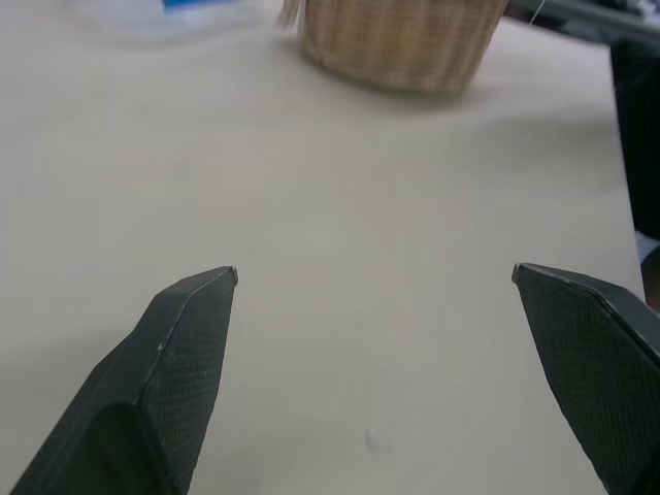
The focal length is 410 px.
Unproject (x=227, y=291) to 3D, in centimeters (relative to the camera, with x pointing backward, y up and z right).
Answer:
(-9.6, -1.0, -2.4)

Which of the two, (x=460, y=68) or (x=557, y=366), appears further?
(x=460, y=68)

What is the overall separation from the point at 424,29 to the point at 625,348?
0.34 m

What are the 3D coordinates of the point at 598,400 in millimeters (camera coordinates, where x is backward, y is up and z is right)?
(-71, -27, 47)

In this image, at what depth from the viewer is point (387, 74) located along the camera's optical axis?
1.214 feet

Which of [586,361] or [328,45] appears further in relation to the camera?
[328,45]

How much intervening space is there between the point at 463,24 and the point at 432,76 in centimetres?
4.8

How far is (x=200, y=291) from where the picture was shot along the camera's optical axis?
0.08 meters

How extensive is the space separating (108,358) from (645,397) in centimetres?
8.2

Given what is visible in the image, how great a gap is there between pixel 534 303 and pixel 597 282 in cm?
1.8

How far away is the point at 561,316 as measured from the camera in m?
0.08

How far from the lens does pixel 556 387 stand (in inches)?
3.35

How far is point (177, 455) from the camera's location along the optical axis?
64 millimetres

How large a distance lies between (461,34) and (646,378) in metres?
0.36

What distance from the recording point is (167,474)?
2.41 inches

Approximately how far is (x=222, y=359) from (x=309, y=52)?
0.39 m

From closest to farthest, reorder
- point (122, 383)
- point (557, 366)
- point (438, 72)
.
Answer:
point (122, 383), point (557, 366), point (438, 72)

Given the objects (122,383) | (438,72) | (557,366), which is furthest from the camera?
(438,72)

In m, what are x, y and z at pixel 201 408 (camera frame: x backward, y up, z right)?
(-0.075, -0.030, -0.024)

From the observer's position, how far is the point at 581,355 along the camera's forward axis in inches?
2.99

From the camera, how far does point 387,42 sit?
350 mm

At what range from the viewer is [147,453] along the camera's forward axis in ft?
0.20

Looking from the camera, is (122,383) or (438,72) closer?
(122,383)
